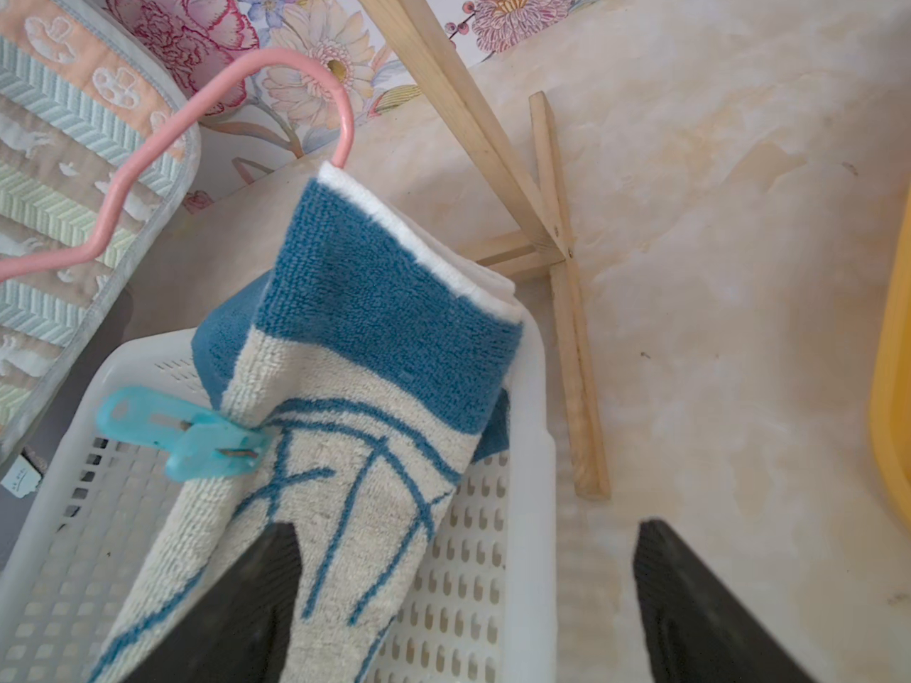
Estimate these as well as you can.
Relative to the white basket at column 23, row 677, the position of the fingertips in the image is higher.
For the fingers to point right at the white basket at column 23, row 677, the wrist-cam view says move down.
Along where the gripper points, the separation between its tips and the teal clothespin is 49 mm.
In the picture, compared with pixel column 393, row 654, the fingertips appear higher.
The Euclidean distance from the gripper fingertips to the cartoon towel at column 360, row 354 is 92 mm.
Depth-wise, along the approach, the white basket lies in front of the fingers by 94 mm.
